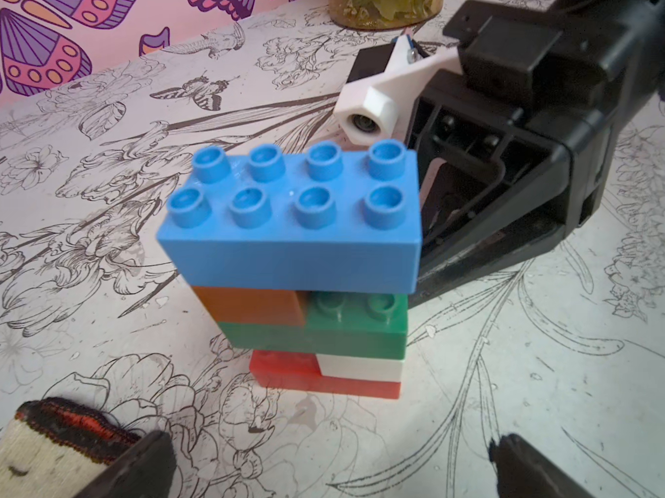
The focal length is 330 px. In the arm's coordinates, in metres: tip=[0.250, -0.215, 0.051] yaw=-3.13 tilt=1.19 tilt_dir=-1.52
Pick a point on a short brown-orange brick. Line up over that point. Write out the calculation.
Short brown-orange brick: pixel (250, 304)
Going straight down, the gripper lands at: (347, 484)
Gap right in the picture ≈ -0.024 m
Gap up in the picture ≈ 0.032 m
Picture right, in the arm's axes = (cos(yaw), sin(yaw)) = (cos(-3.13), sin(-3.13)) = (-1.000, -0.012)
Picture up, in the arm's axes = (-sin(yaw), cos(yaw)) = (0.012, -1.000)
Move = gap right × picture right + gap up × picture up = -0.024 × (-1.000, -0.012) + 0.032 × (0.012, -1.000) = (0.024, -0.032) m
Goal = tip + move = (0.250, -0.215) + (0.024, -0.032) = (0.274, -0.247) m
Length of the move = √(0.024² + (-0.032)²) = 0.040 m
Lined up before moving (within 0.02 m)? 0.040 ≥ 0.02, so no
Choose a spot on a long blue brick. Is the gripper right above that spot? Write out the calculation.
Long blue brick: pixel (293, 240)
Going straight down, the gripper lands at: (347, 484)
Gap right in the picture ≈ -0.005 m
Gap up in the picture ≈ 0.029 m
Picture right, in the arm's axes = (cos(yaw), sin(yaw)) = (cos(-3.13), sin(-3.13)) = (-1.000, -0.012)
Picture up, in the arm's axes = (-sin(yaw), cos(yaw)) = (0.012, -1.000)
Move = gap right × picture right + gap up × picture up = -0.005 × (-1.000, -0.012) + 0.029 × (0.012, -1.000) = (0.005, -0.029) m
Goal = tip + move = (0.250, -0.215) + (0.005, -0.029) = (0.255, -0.244) m
Length of the move = √(0.005² + (-0.029)²) = 0.029 m
Lined up (within 0.02 m)? 0.029 ≥ 0.02, so no
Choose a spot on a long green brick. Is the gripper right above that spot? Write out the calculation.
Long green brick: pixel (338, 331)
Going straight down, the gripper lands at: (347, 484)
Gap right in the picture ≈ 0.001 m
Gap up in the picture ≈ 0.030 m
Picture right, in the arm's axes = (cos(yaw), sin(yaw)) = (cos(-3.13), sin(-3.13)) = (-1.000, -0.012)
Picture up, in the arm's axes = (-sin(yaw), cos(yaw)) = (0.012, -1.000)
Move = gap right × picture right + gap up × picture up = 0.001 × (-1.000, -0.012) + 0.030 × (0.012, -1.000) = (-0.001, -0.030) m
Goal = tip + move = (0.250, -0.215) + (-0.001, -0.030) = (0.249, -0.245) m
Length of the move = √((-0.001)² + (-0.030)²) = 0.030 m
Lined up (within 0.02 m)? 0.030 ≥ 0.02, so no
